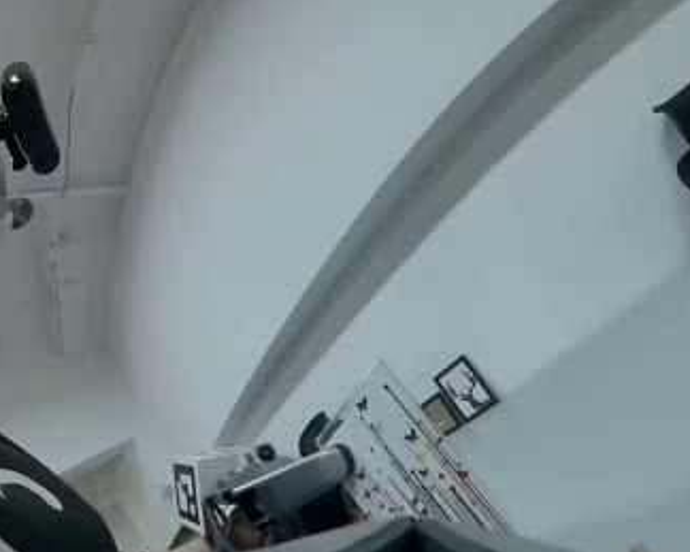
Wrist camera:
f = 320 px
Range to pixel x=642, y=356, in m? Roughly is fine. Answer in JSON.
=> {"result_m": 0.59}
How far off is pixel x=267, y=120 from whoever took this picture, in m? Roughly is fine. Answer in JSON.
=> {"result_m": 1.14}
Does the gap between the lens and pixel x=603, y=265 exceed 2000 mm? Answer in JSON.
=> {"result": false}
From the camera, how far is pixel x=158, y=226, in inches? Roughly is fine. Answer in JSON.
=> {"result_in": 66}
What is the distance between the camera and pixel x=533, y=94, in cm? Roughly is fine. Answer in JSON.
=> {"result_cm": 76}
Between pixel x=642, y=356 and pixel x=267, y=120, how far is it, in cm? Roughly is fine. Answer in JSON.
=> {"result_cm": 137}
